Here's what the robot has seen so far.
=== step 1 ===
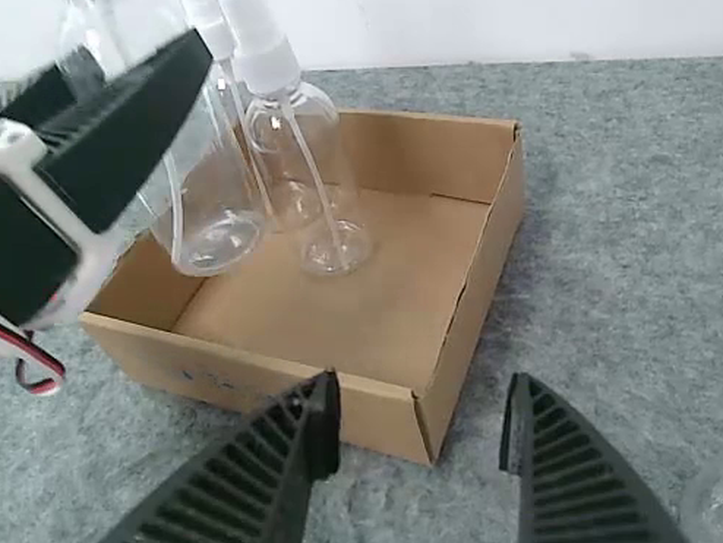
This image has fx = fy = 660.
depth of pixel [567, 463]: 9.9 centimeters
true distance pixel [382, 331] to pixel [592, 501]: 23.6 centimeters
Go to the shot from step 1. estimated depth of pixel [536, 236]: 34.9 centimeters
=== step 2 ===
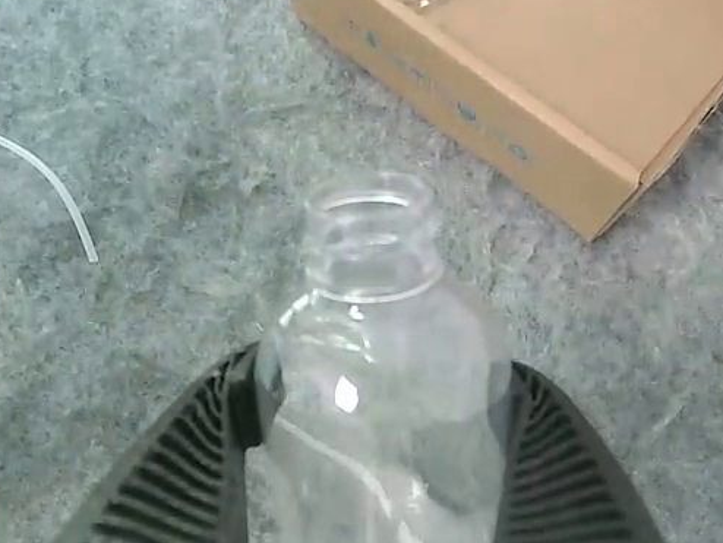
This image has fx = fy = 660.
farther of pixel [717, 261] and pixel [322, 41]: pixel [322, 41]
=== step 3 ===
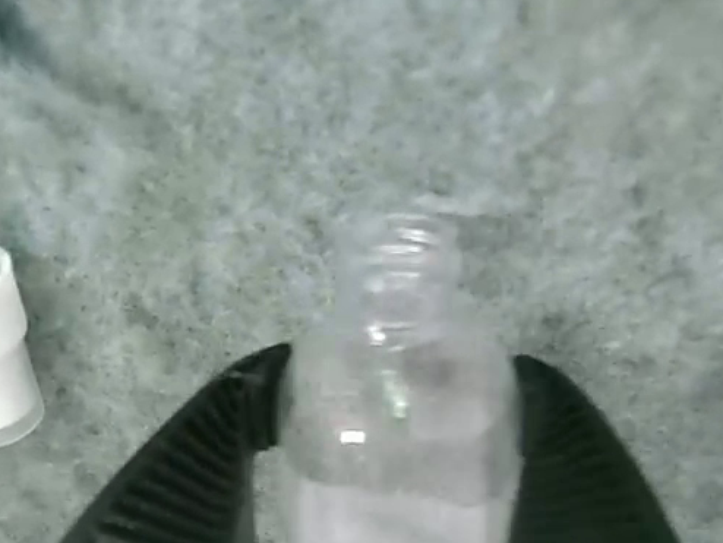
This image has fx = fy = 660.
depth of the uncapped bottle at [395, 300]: 12.0 centimeters
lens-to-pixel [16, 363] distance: 14.6 centimeters
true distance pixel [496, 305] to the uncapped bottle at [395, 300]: 2.1 centimeters
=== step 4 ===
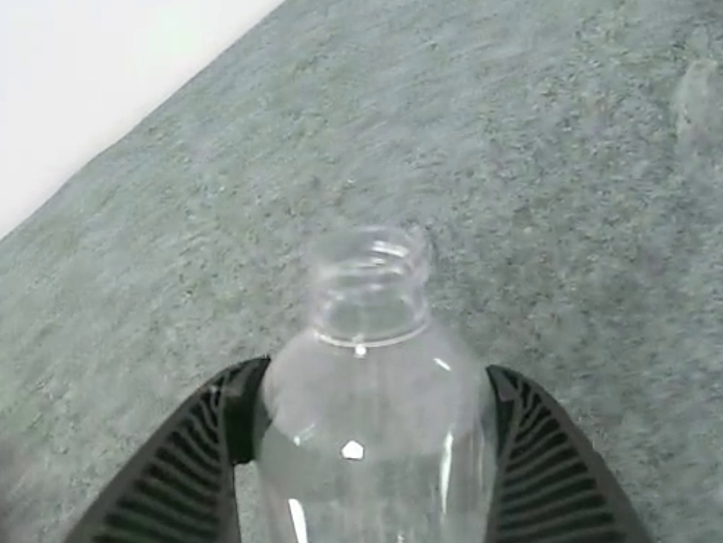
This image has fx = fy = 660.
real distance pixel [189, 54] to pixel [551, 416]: 43.1 centimeters
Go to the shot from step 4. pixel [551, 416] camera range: 10.8 centimeters
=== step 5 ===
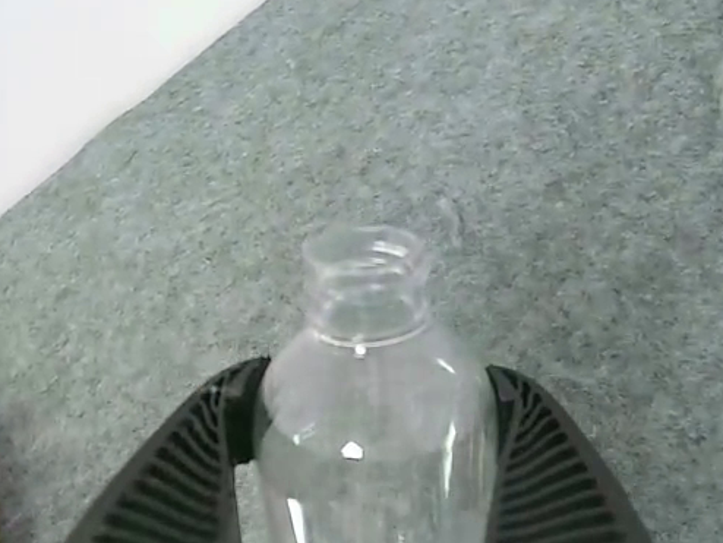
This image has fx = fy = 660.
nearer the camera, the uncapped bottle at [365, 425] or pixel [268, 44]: the uncapped bottle at [365, 425]
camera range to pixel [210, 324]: 34.6 centimeters
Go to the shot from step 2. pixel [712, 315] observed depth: 24.3 centimeters
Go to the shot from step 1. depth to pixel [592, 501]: 9.1 centimeters
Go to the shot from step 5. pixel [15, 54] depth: 40.7 centimeters
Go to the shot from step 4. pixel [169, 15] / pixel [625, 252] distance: 33.3 centimeters
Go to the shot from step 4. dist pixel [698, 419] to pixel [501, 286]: 10.0 centimeters
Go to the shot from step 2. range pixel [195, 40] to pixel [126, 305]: 12.3 centimeters
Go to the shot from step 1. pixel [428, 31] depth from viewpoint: 45.9 centimeters
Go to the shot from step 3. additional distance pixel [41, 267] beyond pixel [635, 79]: 3.6 centimeters
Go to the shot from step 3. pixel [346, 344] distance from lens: 12.3 centimeters
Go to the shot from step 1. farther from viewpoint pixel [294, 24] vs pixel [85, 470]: pixel [294, 24]
